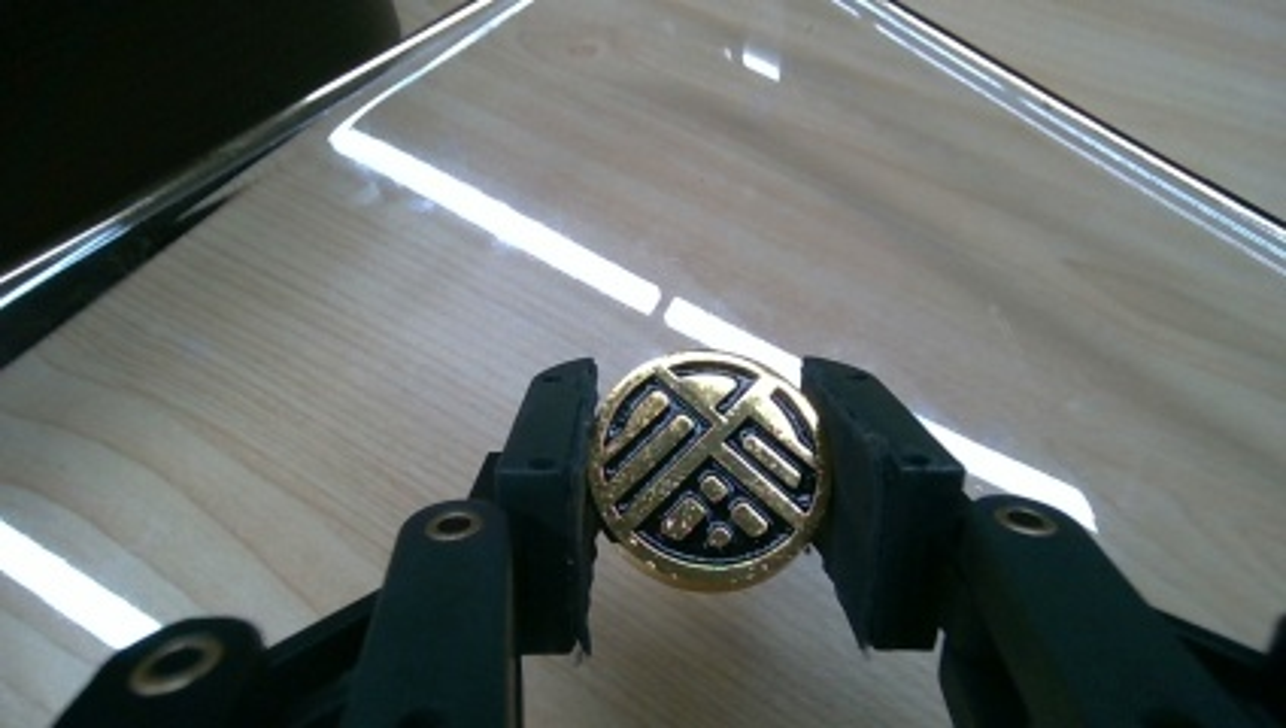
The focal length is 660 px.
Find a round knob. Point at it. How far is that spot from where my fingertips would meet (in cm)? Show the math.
Where the fingertips would meet: at (694, 402), depth ≈ 11.2 cm
Round knob: at (708, 468), depth ≈ 8.7 cm
Ahead = object depth - fingertip depth = 8.7 - 11.2 = -2.5 cm
Right of the fingertips ≈ 0.0 cm
Down from the fingertips ≈ 0.7 cm
Straight-line distance = √(ahead² + right² + down²) = √((-2.5)² + 0.0² + 0.7²) = 2.6 cm
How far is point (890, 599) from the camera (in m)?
0.074
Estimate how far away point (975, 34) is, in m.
0.225
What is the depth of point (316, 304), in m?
0.164
